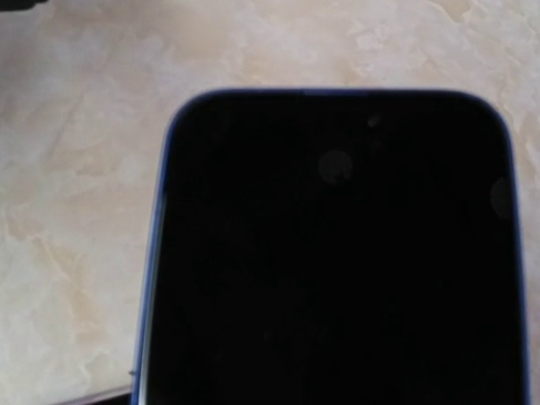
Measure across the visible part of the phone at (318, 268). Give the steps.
Physical size ≈ 6.8 cm
Endpoints: (149, 268), (520, 268)
Size in pixels = 520 − 149 = 371 px
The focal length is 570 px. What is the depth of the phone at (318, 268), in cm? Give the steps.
Depth = focal length × physical size ÷ size in pixels = 570 × 6.8 ÷ 371 = 10.4 cm
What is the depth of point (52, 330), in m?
0.227
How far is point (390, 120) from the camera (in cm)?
11.1
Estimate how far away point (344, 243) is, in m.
0.103
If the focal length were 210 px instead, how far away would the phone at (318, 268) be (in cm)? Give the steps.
Depth = focal length × physical size ÷ size in pixels = 210 × 6.8 ÷ 371 = 3.8 cm
